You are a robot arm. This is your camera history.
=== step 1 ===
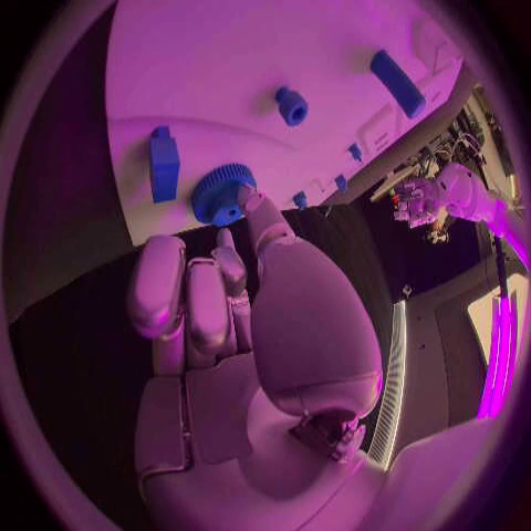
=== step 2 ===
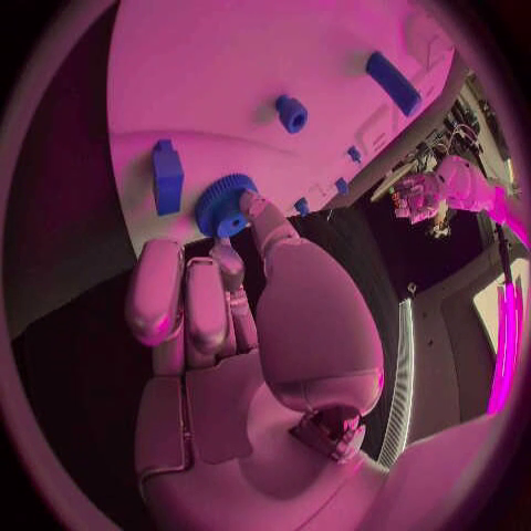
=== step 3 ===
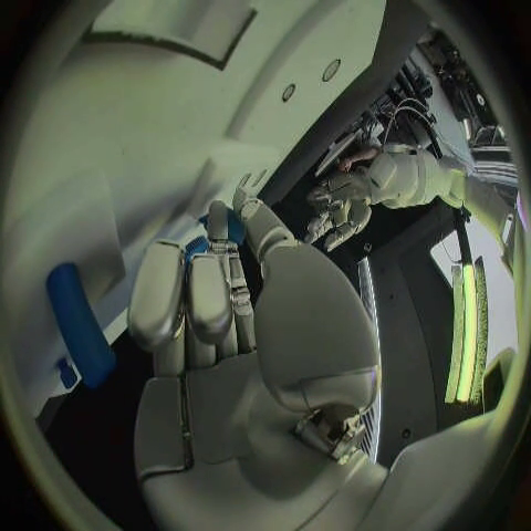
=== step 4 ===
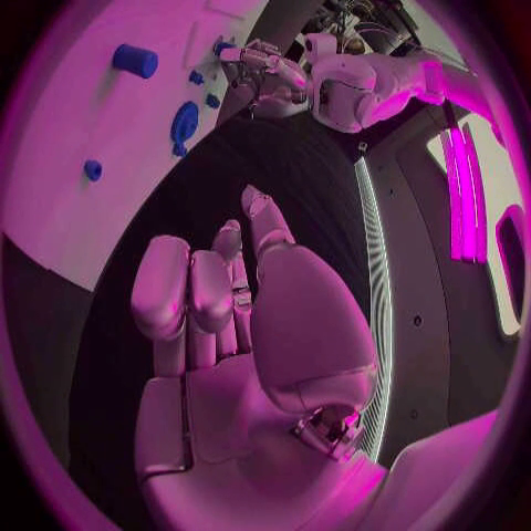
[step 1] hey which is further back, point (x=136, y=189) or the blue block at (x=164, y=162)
point (x=136, y=189)
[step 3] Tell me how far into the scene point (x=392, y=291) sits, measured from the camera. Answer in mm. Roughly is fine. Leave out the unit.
1619
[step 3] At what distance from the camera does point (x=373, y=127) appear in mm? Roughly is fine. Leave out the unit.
823
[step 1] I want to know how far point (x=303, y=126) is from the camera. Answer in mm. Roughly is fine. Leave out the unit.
91
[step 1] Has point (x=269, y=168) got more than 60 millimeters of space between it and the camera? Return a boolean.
true
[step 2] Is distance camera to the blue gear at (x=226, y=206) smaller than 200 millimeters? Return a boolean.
true
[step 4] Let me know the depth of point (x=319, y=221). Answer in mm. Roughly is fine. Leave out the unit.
1101
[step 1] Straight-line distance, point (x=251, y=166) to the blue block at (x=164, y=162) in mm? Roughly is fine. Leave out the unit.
80
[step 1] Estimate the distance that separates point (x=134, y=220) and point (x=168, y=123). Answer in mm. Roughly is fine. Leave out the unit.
73
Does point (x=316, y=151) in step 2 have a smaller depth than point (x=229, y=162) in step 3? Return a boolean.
false
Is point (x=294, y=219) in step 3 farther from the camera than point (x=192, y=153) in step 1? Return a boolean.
true
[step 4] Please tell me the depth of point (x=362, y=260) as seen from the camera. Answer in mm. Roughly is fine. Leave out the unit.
1439
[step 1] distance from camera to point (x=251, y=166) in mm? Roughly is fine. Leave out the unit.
115
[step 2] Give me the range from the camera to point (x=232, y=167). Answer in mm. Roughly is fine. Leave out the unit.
98
